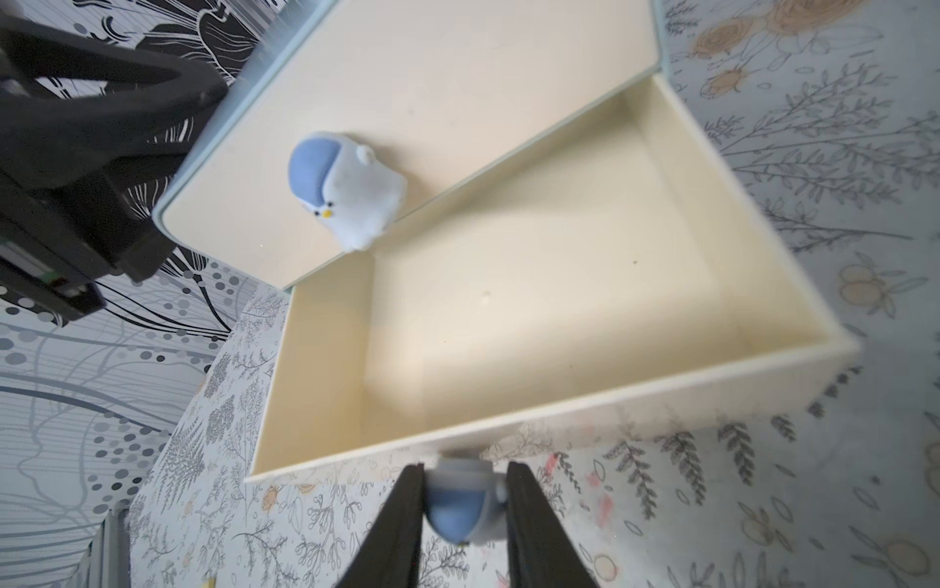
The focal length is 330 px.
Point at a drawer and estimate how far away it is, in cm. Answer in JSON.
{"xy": [592, 295], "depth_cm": 12.1}
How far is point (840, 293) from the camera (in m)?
0.127
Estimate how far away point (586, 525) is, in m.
0.145
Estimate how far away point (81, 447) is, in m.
0.474
